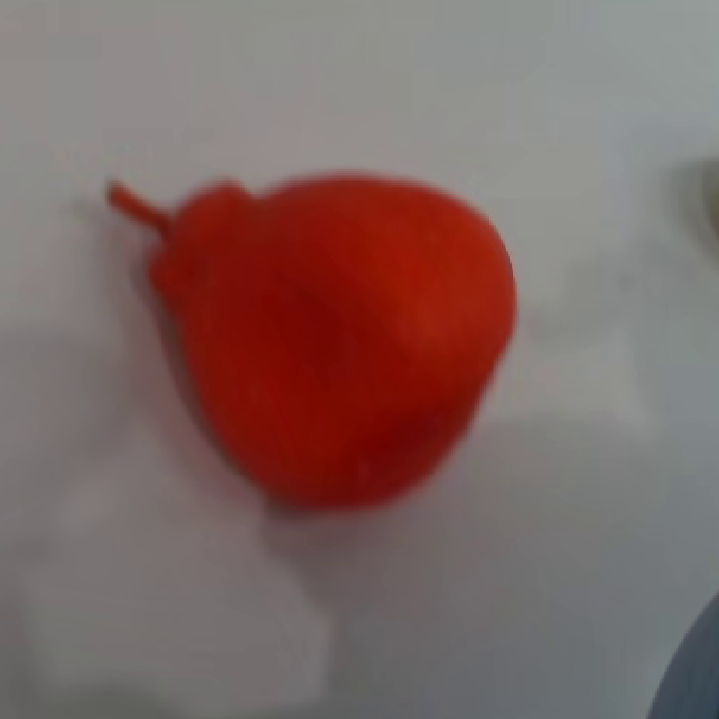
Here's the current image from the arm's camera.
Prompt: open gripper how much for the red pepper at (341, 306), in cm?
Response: 7.6 cm

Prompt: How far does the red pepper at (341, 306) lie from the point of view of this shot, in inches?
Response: 8.8 in

